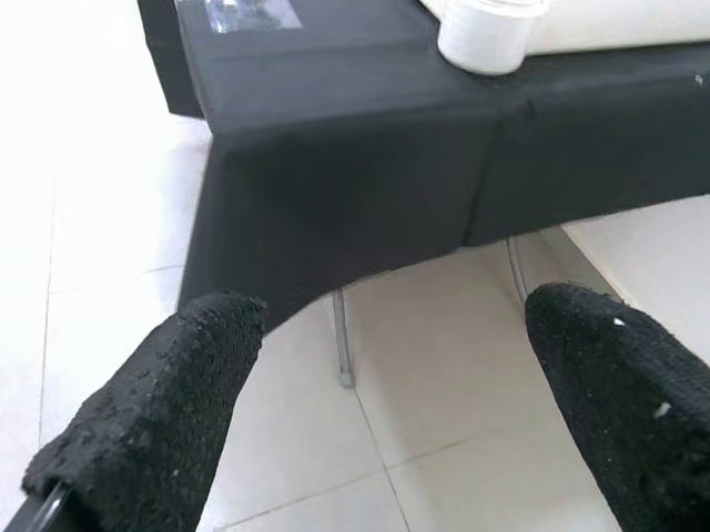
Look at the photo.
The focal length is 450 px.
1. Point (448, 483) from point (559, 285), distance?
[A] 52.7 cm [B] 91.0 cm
B
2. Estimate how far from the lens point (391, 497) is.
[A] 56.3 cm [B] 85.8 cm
B
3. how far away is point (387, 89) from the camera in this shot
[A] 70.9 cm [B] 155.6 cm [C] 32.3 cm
C
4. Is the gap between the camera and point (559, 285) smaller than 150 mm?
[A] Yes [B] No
A
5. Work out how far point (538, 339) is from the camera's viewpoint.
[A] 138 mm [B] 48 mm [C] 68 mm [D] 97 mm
D
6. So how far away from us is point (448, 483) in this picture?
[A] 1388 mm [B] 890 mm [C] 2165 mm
B
